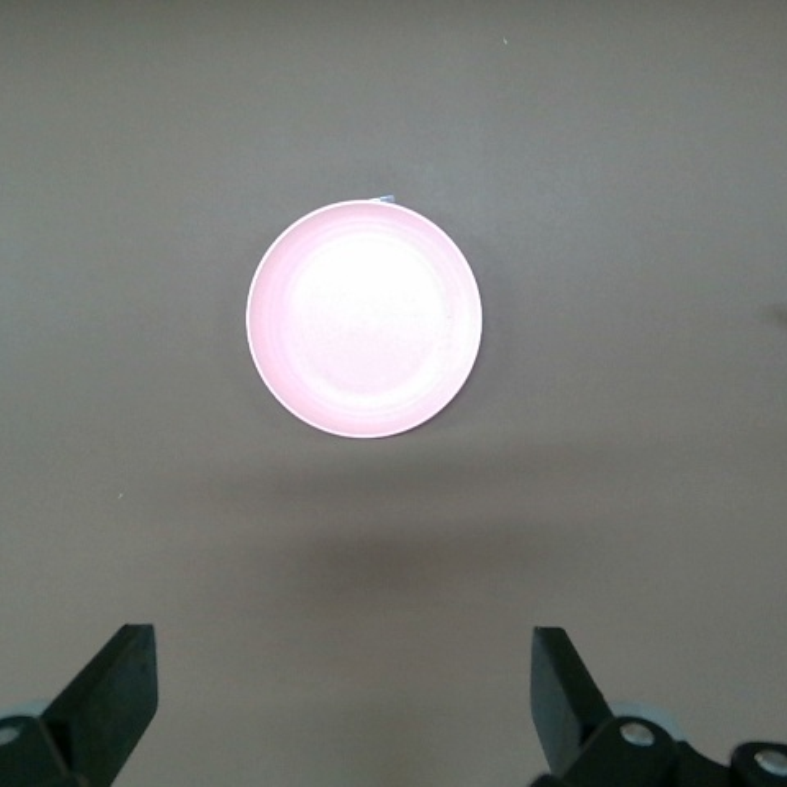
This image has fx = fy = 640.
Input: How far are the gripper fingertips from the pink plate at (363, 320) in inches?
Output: 15.9 inches.
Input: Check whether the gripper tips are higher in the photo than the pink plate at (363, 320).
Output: No.
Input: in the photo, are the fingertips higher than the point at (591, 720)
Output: Yes.
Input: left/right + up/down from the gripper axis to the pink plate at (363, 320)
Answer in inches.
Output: Left by 0.4 inches / up by 3.8 inches.
